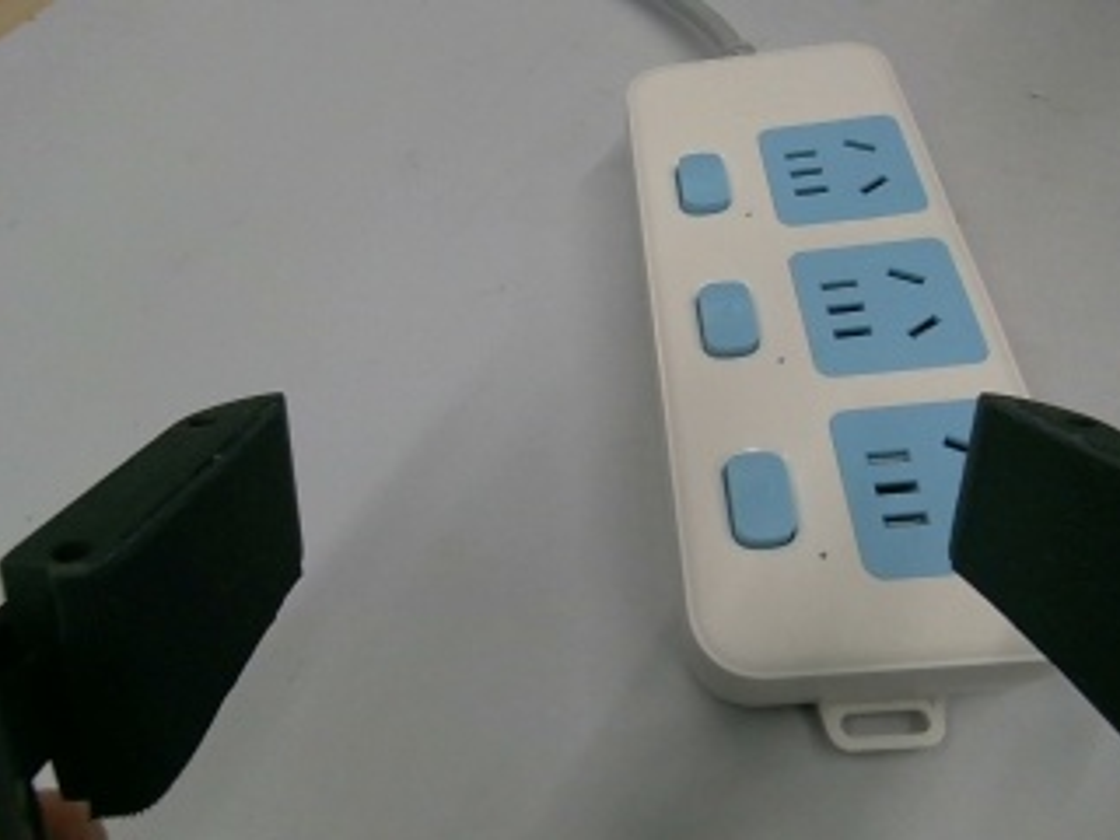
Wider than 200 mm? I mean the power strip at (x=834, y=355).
No
